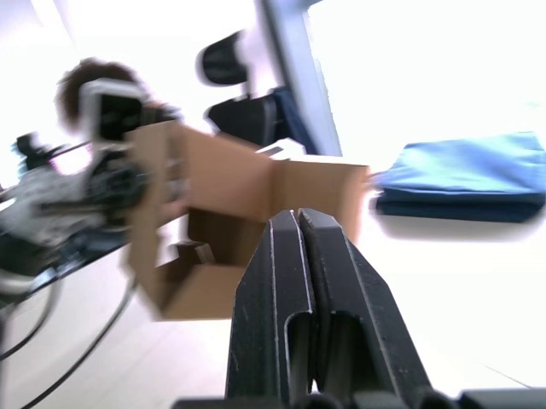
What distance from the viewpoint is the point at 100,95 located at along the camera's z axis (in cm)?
24.5

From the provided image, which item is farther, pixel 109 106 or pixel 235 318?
pixel 109 106

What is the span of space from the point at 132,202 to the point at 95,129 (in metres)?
0.094

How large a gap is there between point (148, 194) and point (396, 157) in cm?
50.5

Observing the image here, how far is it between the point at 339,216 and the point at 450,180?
0.378m

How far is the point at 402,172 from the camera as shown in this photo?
52.7 cm

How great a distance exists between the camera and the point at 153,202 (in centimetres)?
17.6

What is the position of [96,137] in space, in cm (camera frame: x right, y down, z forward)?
(-13.2, -5.1, 25.1)

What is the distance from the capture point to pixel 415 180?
48.9 cm

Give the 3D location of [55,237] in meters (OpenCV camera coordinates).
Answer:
(-0.203, 0.030, 0.311)

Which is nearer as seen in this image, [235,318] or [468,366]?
[235,318]

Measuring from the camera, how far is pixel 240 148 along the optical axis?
0.613 ft

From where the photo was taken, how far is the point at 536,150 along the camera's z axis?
20.00 inches

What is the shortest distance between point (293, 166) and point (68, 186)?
0.632ft

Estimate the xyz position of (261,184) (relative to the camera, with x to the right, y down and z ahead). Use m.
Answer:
(-0.006, -0.012, 0.194)

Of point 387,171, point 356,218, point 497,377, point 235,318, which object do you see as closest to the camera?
point 235,318

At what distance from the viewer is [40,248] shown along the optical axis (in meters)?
0.311

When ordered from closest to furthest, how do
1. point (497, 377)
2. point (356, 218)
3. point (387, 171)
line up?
point (356, 218)
point (497, 377)
point (387, 171)

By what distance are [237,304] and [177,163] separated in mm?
117

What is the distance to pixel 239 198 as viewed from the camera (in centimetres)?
18.5

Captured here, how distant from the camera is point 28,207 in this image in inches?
11.61

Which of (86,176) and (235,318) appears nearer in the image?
(235,318)

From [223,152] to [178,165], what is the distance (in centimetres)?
2.6
